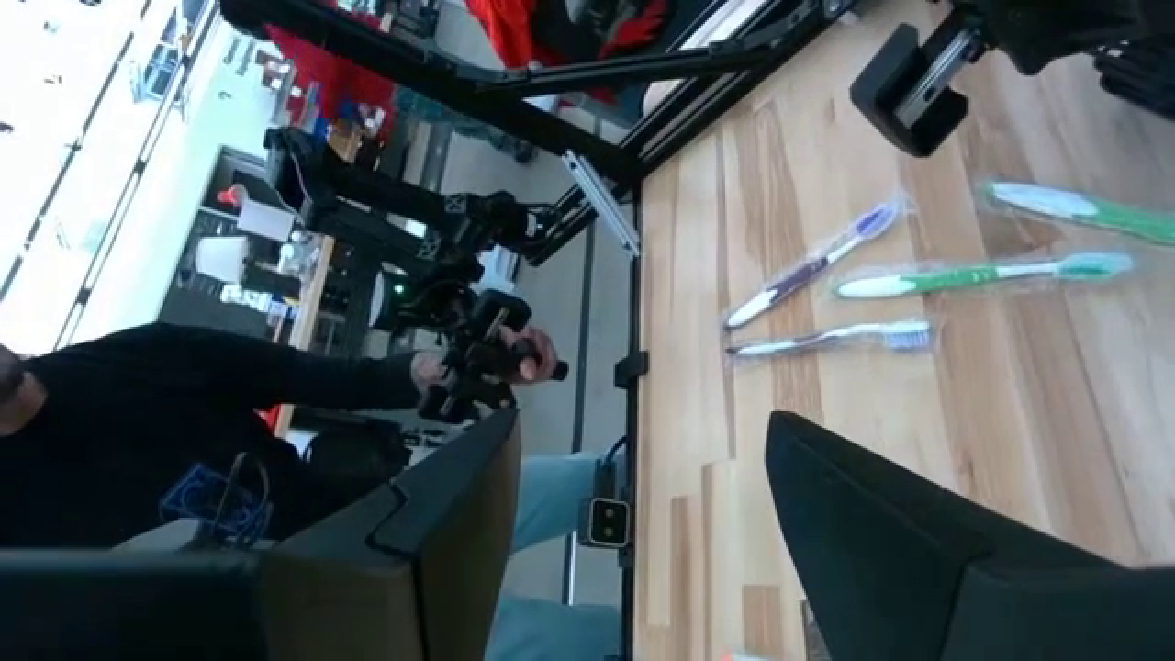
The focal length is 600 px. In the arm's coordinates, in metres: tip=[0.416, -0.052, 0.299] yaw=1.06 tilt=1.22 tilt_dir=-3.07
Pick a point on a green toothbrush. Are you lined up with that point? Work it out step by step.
Green toothbrush: pixel (1062, 204)
Where the gripper would land, going straight down: right of the image
Offset right in the image ≈ 0.021 m (measured in the arm's xy plane; from this camera angle, the point appears left of the landing spot)
Offset up in the image ≈ 0.201 m
Image right, in the arm's axes = (cos(yaw), sin(yaw)) = (cos(1.06), sin(1.06)) = (0.489, 0.872)
Image up, in the arm's axes = (-sin(yaw), cos(yaw)) = (-0.872, 0.489)
Move = offset right × image right + offset up × image up = 0.021 × (0.489, 0.872) + 0.201 × (-0.872, 0.489) = (-0.165, 0.117) m
Target = tip + move = (0.416, -0.052) + (-0.165, 0.117) = (0.251, 0.065) m
Distance to move = √((-0.165)² + 0.117²) = 0.202 m
Lined up (within 0.02 m)? 0.202 ≥ 0.02, so no
